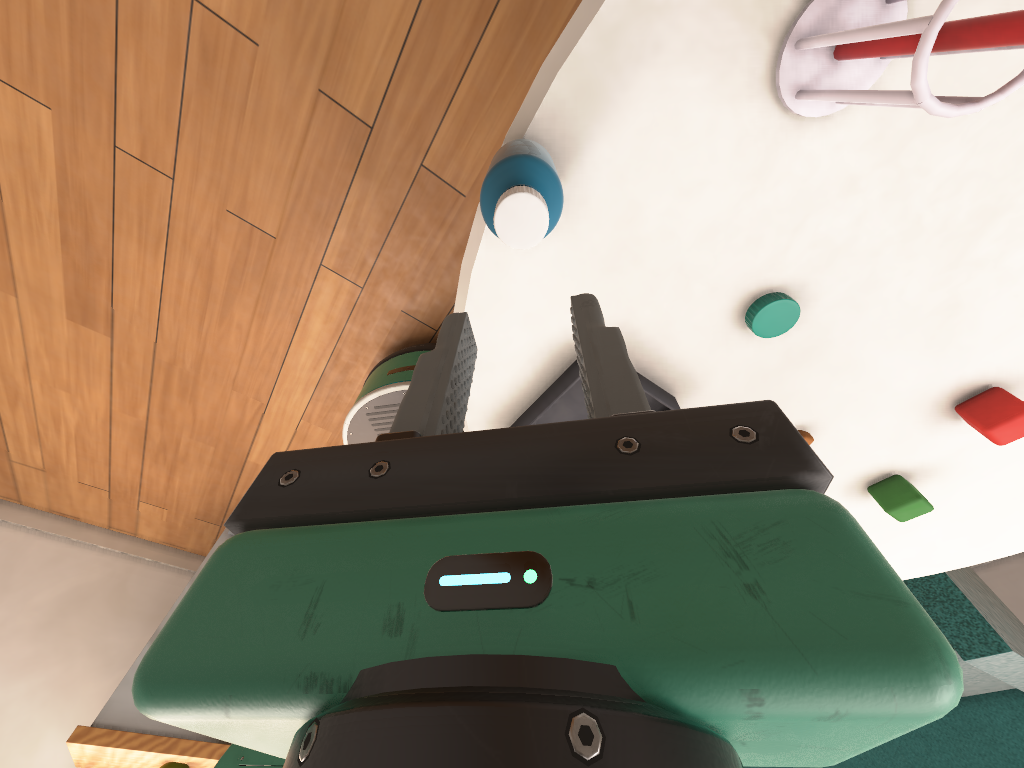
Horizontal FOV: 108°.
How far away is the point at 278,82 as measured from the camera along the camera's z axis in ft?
2.79

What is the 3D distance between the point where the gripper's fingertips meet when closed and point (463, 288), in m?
0.24

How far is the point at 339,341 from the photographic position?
4.200 ft

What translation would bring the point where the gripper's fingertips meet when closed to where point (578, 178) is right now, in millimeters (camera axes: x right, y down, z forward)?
(52, -148, 154)

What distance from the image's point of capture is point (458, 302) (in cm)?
40.1

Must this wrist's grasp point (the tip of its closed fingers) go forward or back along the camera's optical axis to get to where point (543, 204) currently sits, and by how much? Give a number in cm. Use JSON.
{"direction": "forward", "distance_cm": 4.6}

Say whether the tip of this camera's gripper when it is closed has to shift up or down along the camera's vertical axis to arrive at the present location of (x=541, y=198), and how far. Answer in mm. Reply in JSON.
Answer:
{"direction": "up", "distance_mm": 80}

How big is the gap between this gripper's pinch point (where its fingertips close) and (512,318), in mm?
242

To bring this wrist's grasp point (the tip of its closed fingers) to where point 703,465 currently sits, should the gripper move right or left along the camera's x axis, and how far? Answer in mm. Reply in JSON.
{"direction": "right", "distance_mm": 29}

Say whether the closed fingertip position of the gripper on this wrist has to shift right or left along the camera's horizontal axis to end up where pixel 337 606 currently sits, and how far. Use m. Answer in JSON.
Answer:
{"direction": "left", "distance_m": 0.030}

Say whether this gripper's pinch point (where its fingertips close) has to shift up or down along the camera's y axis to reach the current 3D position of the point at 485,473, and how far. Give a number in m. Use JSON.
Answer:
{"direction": "down", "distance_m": 0.043}

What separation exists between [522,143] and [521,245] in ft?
0.34

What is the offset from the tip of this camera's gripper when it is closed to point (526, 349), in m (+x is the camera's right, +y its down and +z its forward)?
(0.012, -0.013, 0.262)

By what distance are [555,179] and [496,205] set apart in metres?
0.05

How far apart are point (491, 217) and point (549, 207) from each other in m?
0.04

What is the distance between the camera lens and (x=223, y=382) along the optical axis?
1.41 m

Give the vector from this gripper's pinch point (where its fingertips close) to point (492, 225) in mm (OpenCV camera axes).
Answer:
(-17, -80, 87)

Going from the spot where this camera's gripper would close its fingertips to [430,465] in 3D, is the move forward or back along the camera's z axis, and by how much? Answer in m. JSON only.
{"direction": "back", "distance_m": 0.086}

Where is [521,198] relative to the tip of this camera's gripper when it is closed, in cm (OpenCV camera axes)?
(0.1, -7.6, 4.4)

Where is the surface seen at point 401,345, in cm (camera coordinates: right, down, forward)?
(-37.8, -13.2, 128.3)
